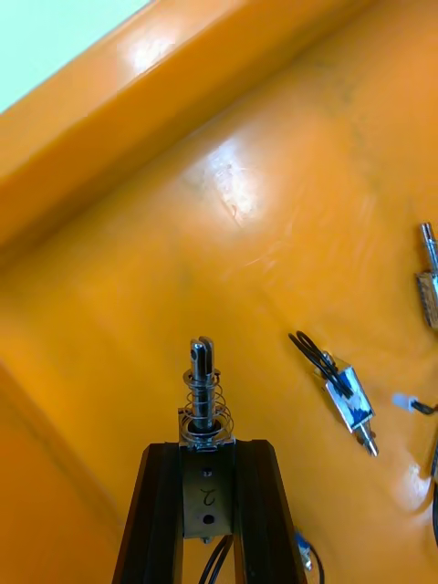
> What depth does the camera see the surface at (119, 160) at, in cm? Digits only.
14.2
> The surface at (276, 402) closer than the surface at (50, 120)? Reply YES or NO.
NO.
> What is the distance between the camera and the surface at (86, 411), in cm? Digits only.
18.1
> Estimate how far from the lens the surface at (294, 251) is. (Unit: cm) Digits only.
17.2
